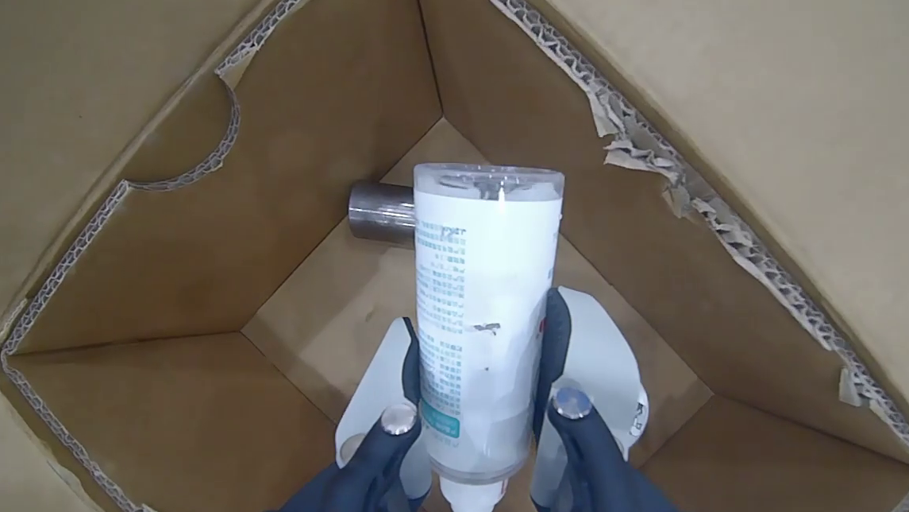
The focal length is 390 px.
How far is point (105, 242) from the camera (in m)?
0.13
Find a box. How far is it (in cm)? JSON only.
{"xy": [772, 220], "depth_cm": 12.3}
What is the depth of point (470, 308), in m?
0.10
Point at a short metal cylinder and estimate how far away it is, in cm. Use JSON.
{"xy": [381, 211], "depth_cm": 24.4}
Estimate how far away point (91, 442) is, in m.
0.14
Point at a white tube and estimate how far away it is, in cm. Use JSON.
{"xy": [487, 226], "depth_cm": 8.8}
